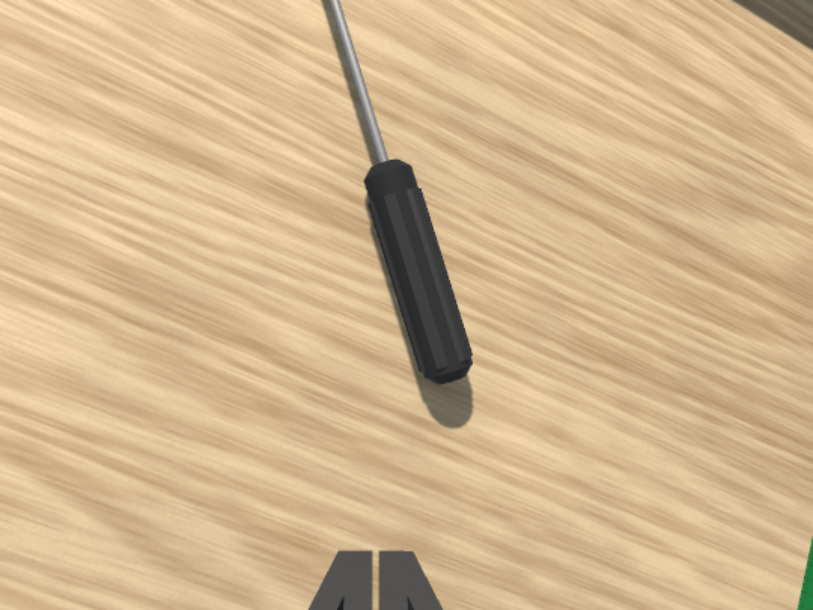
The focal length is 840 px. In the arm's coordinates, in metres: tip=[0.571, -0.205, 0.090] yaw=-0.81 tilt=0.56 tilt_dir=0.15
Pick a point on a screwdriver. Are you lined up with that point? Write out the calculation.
Screwdriver: pixel (404, 228)
Where the gripper would land: (222, 477)
Gap right in the picture ≈ 0.048 m
Gap up in the picture ≈ 0.069 m
Picture right, in the arm's axes = (cos(yaw), sin(yaw)) = (cos(-0.81), sin(-0.81)) = (0.689, -0.724)
Picture up, in the arm's axes = (-sin(yaw), cos(yaw)) = (0.724, 0.689)
Move = gap right · picture right + gap up · picture up = 0.048 · (0.689, -0.724) + 0.069 · (0.724, 0.689) = (0.083, 0.013) m
New position = tip + move = (0.571, -0.205) + (0.083, 0.013) = (0.654, -0.192) m
Distance to move = √(0.083² + 0.013²) = 0.084 m
Lined up (within 0.02 m)? 0.084 ≥ 0.02, so no
